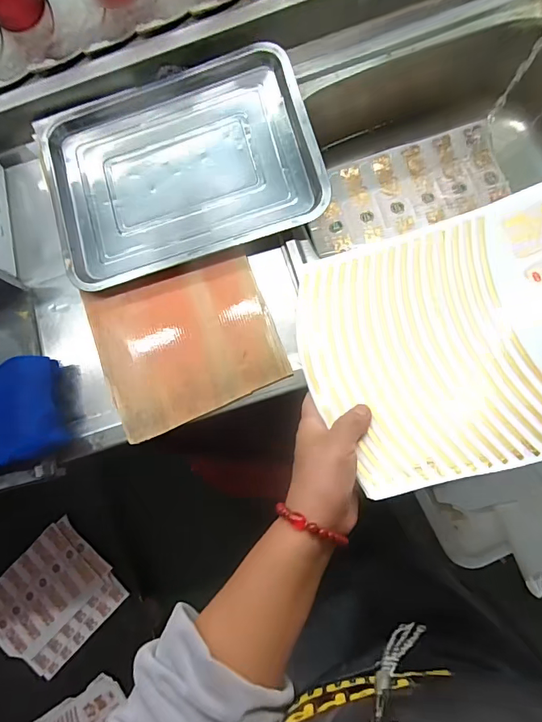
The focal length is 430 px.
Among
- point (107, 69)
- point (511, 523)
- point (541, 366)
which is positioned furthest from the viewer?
point (511, 523)

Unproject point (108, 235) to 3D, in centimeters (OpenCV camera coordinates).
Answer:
(-21.5, -16.7, 57.2)

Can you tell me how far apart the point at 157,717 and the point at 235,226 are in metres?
0.48

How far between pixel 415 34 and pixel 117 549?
1.22 meters

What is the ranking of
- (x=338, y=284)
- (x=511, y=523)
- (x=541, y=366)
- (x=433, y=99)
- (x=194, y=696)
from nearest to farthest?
(x=194, y=696)
(x=541, y=366)
(x=338, y=284)
(x=433, y=99)
(x=511, y=523)

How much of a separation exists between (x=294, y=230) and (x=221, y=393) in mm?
222

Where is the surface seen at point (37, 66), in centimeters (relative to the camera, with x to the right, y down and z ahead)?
(-31.6, -40.0, 58.5)

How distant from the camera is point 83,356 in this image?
1.873ft

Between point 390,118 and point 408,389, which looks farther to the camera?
point 390,118

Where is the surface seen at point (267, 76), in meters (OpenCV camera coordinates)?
(-0.005, -0.373, 0.566)

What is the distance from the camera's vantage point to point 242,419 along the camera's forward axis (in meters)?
0.73

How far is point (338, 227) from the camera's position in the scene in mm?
667

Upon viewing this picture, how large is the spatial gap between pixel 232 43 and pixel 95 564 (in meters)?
1.15

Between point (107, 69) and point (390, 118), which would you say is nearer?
point (107, 69)

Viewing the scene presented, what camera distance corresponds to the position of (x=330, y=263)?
456mm

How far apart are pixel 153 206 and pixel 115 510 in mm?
814

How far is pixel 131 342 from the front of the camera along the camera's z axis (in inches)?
21.54

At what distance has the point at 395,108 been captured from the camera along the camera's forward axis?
2.316 ft

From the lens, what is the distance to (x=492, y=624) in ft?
1.49

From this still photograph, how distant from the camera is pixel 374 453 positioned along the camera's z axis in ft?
1.17

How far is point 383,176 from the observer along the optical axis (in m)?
0.67

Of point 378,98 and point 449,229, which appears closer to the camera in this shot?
point 449,229

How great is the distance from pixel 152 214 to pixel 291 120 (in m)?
0.22
